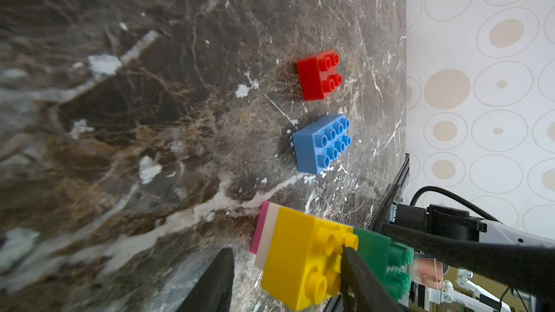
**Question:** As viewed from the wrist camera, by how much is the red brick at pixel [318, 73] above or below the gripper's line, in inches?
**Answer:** Up: 2.4 inches

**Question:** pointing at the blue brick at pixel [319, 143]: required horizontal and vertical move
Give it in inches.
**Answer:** Right: 1.0 inches, then up: 0.7 inches

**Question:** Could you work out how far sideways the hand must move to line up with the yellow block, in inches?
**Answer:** Right: 0.2 inches

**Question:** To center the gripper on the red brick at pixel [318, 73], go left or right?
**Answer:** Right

